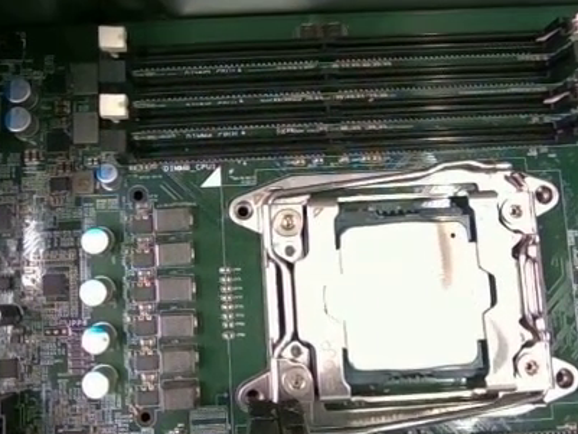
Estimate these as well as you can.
- distance camera the surface at (28, 144)
(in centimetres)
- 17.1 cm.
- From this vantage point, how far off is the cpu cover at (532, 281)? (in centimetres)
- 17.7 cm.
- Find the depth of the surface at (51, 129). (in centimetres)
- 17.2 cm.
- Could you check if the surface at (490, 303) is closer to the camera than 30 cm?
- Yes.
- What depth does the camera see the surface at (196, 55) at? (in centimetres)
- 17.6 cm.
- Estimate how far from the lens the surface at (51, 137) is. (in centimetres)
- 17.2 cm.
